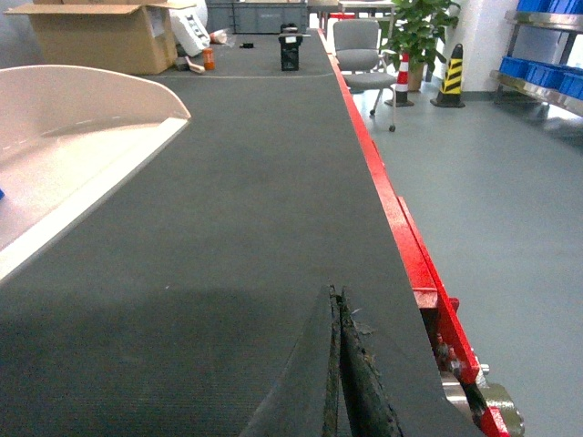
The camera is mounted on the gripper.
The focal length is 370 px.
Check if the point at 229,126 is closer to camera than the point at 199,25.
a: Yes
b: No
a
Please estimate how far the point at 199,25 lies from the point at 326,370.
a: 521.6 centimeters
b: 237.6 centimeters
b
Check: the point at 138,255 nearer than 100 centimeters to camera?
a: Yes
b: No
a
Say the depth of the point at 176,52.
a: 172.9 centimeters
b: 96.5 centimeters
a
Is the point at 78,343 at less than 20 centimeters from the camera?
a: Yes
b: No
b
